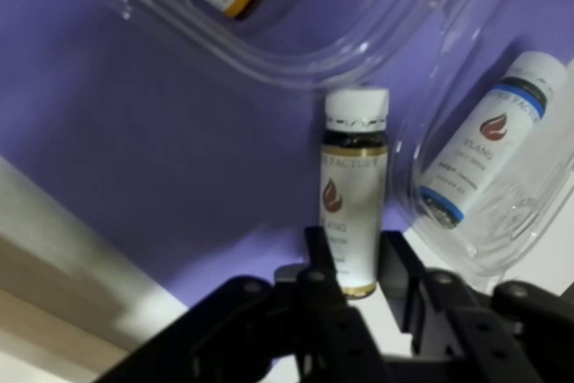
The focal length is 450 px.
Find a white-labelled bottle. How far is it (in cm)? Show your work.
Pixel: (354, 177)
Opposite edges: (319, 192), (385, 194)
Size in the image = √((385 - 319)² + (194 - 192)²) = 66 px
True size ≈ 2.3 cm
Distance = focal length · true size / size in the image = 450 · 2.3 / 66 = 15.7 cm
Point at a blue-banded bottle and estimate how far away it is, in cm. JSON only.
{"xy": [491, 137], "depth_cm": 17.7}
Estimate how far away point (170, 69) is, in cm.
14.1
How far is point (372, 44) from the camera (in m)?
0.166
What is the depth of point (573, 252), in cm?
26.2
